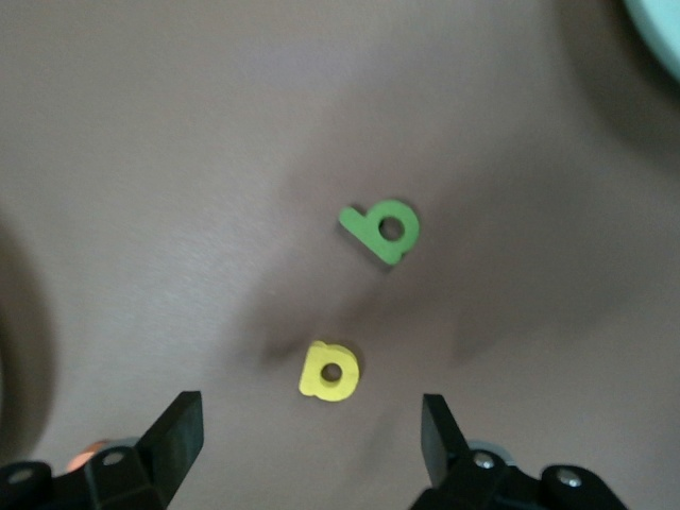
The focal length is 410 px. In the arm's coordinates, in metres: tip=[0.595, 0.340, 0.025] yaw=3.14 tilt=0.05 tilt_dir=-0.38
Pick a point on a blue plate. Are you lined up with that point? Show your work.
Blue plate: at (650, 21)
Spot straight below the gripper: (320, 382)
Offset right in the image: about 0.122 m
Offset up in the image: about 0.142 m
Image right, in the arm's axes = (cos(yaw), sin(yaw)) = (cos(3.14), sin(3.14)) = (-1.000, 0.002)
Image up, in the arm's axes = (-sin(yaw), cos(yaw)) = (-0.002, -1.000)
Move = offset right * image right + offset up * image up = 0.122 * (-1.000, 0.002) + 0.142 * (-0.002, -1.000) = (-0.122, -0.142) m
New position = tip + move = (0.595, 0.340) + (-0.122, -0.142) = (0.473, 0.198) m
Length of the move = sqrt((-0.122)^2 + (-0.142)^2) = 0.187 m
Lined up (within 0.02 m)? 0.187 >= 0.02, so no
